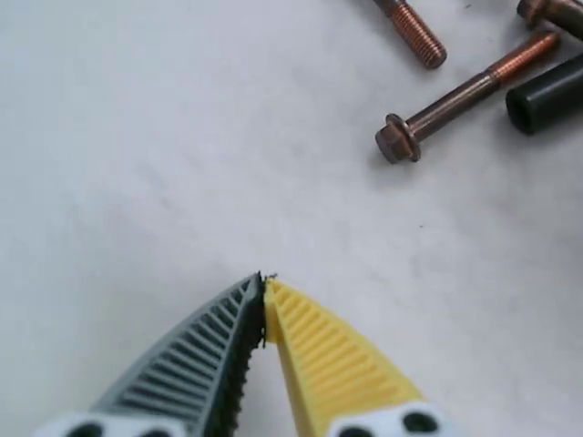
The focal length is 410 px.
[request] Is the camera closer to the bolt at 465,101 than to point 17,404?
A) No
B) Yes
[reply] B) Yes
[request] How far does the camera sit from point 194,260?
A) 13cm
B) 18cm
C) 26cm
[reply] B) 18cm
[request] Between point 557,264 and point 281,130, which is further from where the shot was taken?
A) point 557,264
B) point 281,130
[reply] B) point 281,130
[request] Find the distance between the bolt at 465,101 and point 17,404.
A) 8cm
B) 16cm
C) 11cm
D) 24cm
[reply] D) 24cm
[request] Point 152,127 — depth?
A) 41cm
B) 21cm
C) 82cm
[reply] B) 21cm
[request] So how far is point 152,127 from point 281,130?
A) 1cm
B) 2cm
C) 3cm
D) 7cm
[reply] D) 7cm
